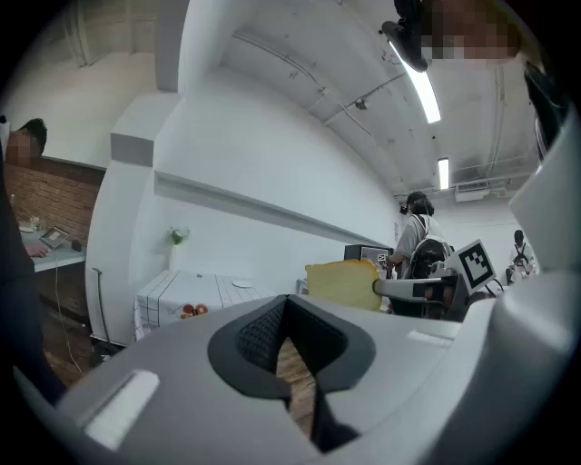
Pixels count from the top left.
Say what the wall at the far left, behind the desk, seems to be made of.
It seems to be made of brown brick.
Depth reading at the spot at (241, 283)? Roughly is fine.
97cm.
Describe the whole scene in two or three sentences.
This is a wide, fisheye view of a bright white room with a high ceiling and strip lights, seen past a grey and black gripper. A table with a grid-patterned white cloth stands by the wall, holding a vase and some red round items, and a slice of bread is held up near the middle by another gripper with a black and white marker. Several people are around the room, including one with a backpack seen from behind.
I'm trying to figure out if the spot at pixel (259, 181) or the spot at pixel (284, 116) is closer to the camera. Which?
The spot at pixel (259, 181).
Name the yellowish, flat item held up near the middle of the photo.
A slice of bread
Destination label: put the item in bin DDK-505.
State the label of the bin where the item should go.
DDK-505
